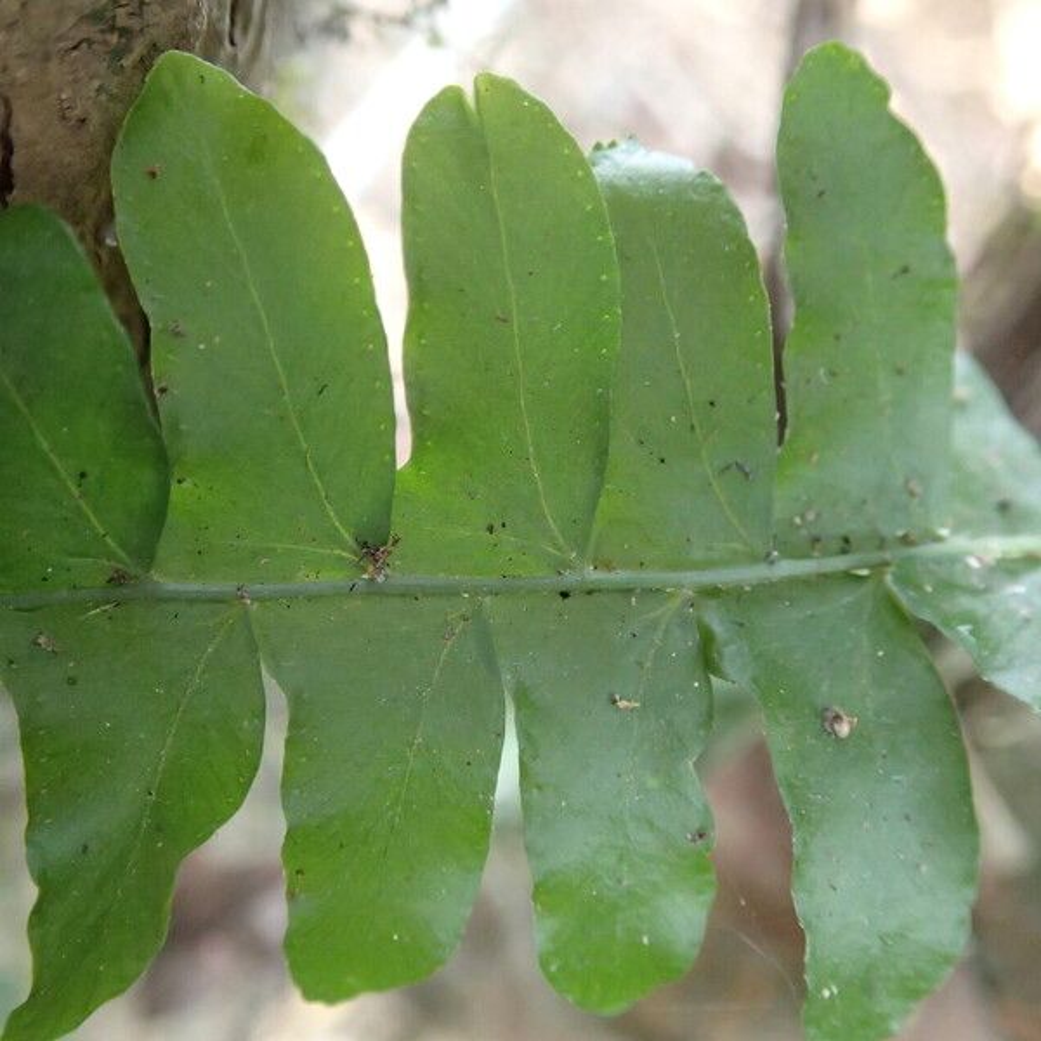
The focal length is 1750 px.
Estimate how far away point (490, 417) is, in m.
0.17
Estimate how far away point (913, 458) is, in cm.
19.8
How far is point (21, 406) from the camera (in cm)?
16.2
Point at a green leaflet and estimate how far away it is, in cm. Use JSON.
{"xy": [254, 333], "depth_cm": 16.2}
